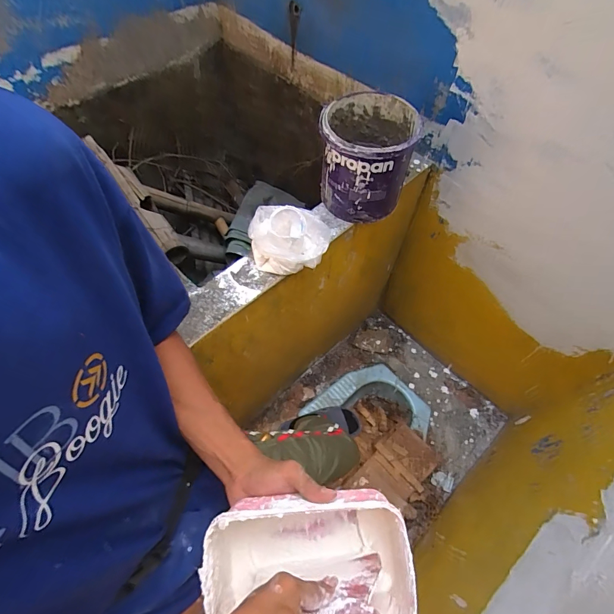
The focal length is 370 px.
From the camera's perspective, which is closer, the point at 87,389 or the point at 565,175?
the point at 87,389

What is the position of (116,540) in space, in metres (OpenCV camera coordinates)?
(-0.183, 0.224, 0.351)

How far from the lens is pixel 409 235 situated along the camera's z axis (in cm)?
108.6

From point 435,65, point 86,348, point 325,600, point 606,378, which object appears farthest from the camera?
point 606,378

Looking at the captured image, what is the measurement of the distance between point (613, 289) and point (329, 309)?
0.649 meters

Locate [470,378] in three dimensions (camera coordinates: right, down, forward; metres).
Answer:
(0.597, 0.259, 1.334)

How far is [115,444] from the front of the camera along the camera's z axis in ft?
1.089

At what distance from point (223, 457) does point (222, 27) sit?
1.255m

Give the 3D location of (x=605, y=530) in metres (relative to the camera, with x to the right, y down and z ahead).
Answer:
(0.410, 0.307, 0.504)

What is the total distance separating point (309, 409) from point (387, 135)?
2.937ft

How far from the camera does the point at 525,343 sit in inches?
40.69

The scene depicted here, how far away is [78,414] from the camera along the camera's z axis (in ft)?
0.882

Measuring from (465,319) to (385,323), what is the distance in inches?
14.42

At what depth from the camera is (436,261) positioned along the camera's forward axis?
3.602 feet

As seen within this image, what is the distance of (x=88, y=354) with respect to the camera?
10.45 inches

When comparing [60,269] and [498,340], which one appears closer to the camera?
[60,269]

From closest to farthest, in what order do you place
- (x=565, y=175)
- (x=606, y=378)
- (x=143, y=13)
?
(x=565, y=175) → (x=606, y=378) → (x=143, y=13)

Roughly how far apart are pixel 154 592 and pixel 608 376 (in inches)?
40.28

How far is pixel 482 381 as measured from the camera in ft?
4.247

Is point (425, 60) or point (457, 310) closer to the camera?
point (425, 60)

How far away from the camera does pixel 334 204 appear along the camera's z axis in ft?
2.599

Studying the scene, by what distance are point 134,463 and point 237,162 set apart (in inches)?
54.85

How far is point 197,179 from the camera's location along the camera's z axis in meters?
1.420
